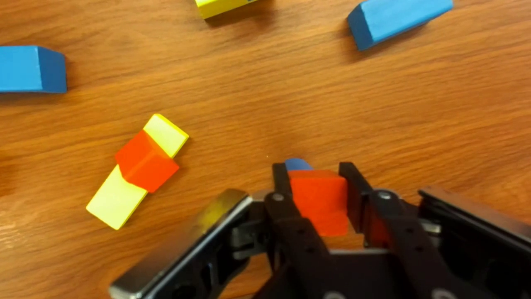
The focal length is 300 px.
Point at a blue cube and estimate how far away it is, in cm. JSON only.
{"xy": [32, 64], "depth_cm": 19.9}
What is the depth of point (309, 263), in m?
0.08
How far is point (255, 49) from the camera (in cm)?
22.8
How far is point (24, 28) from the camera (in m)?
0.22
